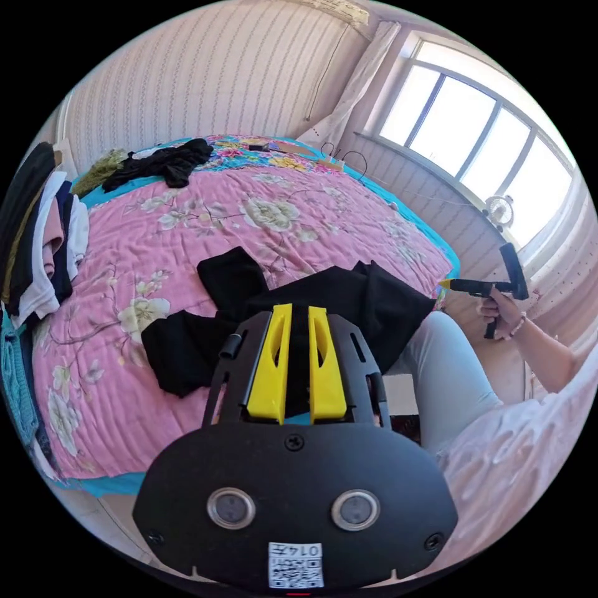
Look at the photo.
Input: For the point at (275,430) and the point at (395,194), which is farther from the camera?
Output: That's the point at (395,194).
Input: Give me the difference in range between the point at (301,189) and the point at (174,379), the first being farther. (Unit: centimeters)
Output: Around 46.9 centimetres, I think.
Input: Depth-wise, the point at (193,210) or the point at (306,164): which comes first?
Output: It's the point at (193,210).
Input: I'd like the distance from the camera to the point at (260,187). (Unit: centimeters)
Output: Maybe 60.1 centimetres.
